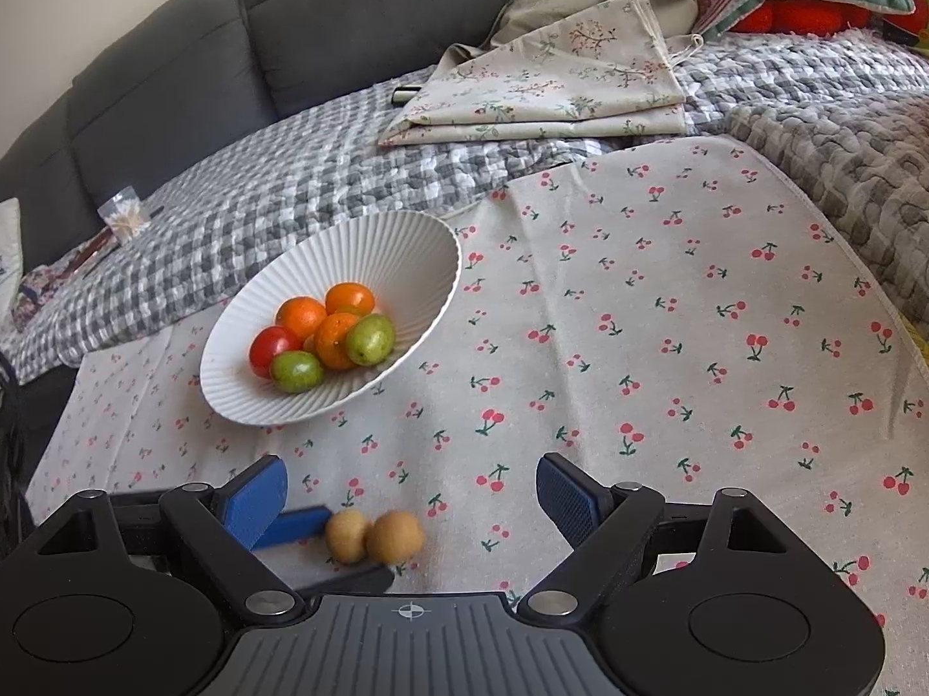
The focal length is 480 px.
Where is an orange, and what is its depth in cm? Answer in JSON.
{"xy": [331, 335], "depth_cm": 30.1}
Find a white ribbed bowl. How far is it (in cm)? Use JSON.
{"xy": [406, 256], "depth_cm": 36.6}
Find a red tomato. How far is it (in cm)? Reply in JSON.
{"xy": [273, 340], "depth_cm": 32.0}
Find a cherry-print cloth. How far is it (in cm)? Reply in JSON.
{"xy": [657, 315], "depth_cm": 25.7}
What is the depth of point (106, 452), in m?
0.403
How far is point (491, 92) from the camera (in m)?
0.454
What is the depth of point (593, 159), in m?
0.358
